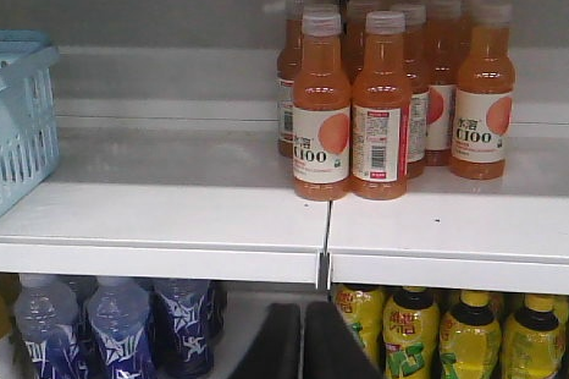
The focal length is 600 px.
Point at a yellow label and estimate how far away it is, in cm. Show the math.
Pixel: (468, 346)
Edge pixels: (443, 365), (490, 373)
Size in pixels = √((490 - 443)² + (373 - 365)²) = 48 px
True size ≈ 5.2 cm
Distance from the camera = focal length · true size / size in pixels = 600 · 5.2 / 48 = 65.0 cm
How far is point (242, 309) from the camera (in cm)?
98.0
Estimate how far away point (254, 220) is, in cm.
63.2
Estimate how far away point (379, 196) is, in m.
0.666
